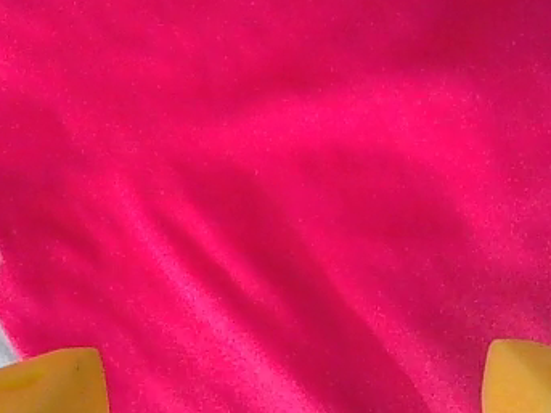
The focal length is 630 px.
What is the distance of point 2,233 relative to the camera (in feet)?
0.79

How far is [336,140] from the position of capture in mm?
193

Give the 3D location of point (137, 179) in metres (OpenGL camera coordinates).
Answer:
(-0.047, 0.010, -0.216)

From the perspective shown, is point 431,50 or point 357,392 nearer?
point 431,50

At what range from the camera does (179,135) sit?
0.21 meters

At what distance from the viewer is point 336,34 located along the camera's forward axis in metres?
0.18

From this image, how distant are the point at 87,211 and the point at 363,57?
4.40 inches

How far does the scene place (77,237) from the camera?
230 millimetres

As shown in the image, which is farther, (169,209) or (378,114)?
(169,209)

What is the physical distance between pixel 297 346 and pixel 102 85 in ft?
0.36

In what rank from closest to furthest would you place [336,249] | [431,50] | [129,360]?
[431,50] → [336,249] → [129,360]

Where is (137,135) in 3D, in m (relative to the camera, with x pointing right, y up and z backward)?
(-0.047, 0.024, -0.212)

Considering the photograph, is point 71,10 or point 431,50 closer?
point 431,50

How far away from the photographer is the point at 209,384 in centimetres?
23.1

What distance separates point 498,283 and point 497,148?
4.2 cm

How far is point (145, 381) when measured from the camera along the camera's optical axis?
0.24 meters

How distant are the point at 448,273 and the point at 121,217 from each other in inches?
4.41

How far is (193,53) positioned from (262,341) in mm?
99

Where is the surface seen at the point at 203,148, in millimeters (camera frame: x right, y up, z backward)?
(-24, 19, -206)

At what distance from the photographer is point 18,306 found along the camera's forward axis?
246 millimetres

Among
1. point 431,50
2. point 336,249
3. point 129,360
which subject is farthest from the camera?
point 129,360

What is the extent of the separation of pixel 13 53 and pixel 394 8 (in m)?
0.13

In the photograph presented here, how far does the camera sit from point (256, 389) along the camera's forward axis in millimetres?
226
